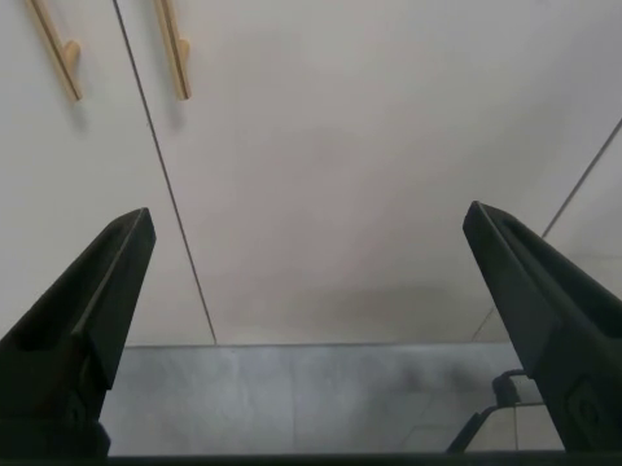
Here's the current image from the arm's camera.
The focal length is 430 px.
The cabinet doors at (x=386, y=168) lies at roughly 39.3cm from the camera.
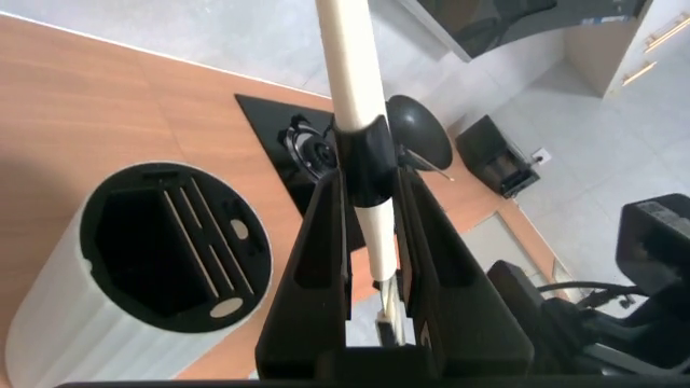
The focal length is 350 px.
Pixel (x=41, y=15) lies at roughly 51.6cm from the camera.
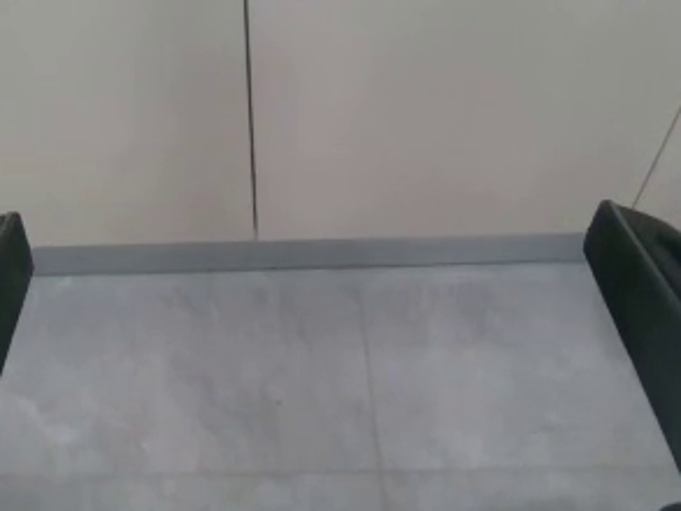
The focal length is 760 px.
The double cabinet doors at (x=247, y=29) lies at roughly 64.7cm from the camera.
